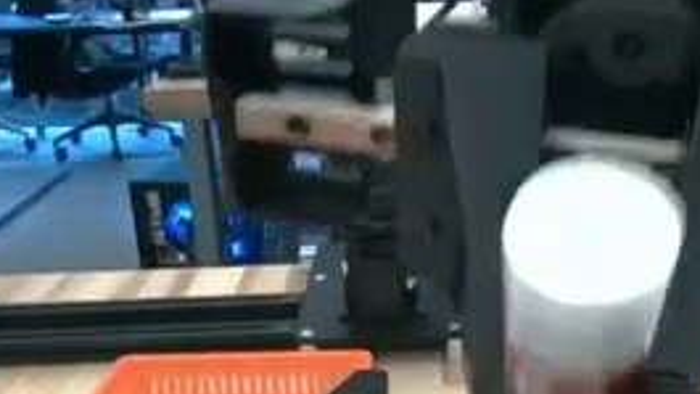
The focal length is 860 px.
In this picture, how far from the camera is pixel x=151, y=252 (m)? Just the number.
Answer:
2.511
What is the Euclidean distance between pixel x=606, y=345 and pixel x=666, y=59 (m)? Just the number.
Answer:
0.097
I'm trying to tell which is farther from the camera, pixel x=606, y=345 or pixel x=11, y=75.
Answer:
pixel x=11, y=75
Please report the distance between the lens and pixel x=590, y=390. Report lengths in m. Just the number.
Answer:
0.095
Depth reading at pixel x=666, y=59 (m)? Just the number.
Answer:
0.169
